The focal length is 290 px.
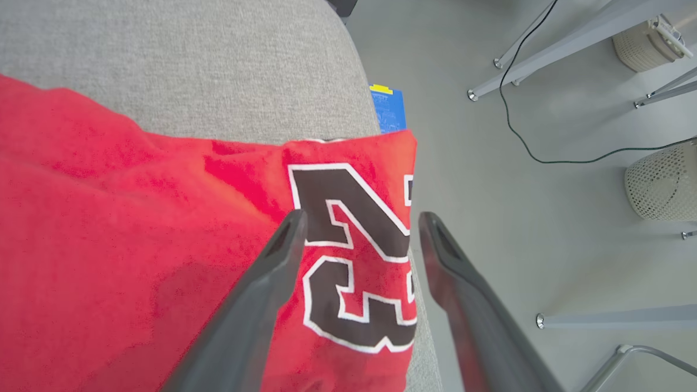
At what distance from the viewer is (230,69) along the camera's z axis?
0.212 m

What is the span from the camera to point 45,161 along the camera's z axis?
0.461ft

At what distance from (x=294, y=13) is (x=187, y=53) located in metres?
0.113

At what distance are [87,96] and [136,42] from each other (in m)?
0.052

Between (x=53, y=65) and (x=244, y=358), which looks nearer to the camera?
(x=244, y=358)

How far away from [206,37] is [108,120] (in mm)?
97

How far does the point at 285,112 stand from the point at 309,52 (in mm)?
70

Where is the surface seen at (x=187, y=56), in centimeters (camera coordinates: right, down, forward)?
(-11.3, -9.8, 20.0)

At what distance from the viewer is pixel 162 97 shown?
0.182 meters

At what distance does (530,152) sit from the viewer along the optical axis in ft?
3.190

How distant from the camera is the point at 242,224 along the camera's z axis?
0.169m

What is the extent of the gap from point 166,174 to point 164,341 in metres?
0.088

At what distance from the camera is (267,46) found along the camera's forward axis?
23.6 cm

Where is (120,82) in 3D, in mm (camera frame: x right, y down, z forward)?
(-141, -70, 174)

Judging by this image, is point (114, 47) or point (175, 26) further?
point (175, 26)

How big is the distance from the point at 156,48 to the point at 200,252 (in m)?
0.144

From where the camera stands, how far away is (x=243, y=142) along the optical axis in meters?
0.189

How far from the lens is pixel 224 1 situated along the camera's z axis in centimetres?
23.5

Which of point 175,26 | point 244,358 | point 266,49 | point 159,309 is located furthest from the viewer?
point 266,49

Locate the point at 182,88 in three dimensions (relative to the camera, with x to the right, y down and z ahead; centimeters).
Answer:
(-11.1, -7.1, 19.0)

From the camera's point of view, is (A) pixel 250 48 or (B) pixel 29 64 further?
(A) pixel 250 48

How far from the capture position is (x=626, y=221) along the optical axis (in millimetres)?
1039

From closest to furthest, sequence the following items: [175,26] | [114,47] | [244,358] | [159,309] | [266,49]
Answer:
[244,358] → [159,309] → [114,47] → [175,26] → [266,49]
